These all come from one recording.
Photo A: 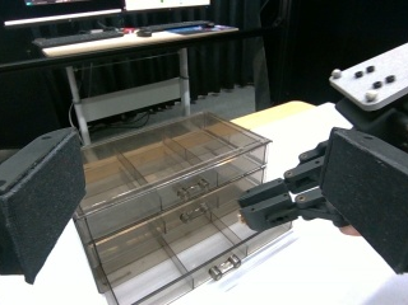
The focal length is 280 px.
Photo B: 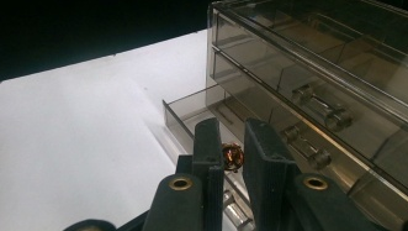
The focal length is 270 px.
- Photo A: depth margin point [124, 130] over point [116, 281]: 188 cm
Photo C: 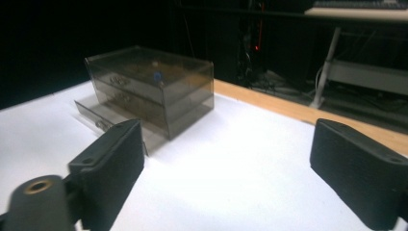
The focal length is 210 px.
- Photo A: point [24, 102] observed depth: 163 cm
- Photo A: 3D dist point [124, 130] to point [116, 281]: 198 cm
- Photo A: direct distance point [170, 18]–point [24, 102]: 128 cm
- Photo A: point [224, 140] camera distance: 39 cm
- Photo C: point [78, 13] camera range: 97 cm
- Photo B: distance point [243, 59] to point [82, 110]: 17 cm
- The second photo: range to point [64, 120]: 26 cm
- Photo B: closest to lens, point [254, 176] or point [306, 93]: Point [254, 176]
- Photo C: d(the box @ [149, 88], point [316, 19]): 95 cm
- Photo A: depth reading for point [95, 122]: 220 cm
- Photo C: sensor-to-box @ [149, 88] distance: 34 cm
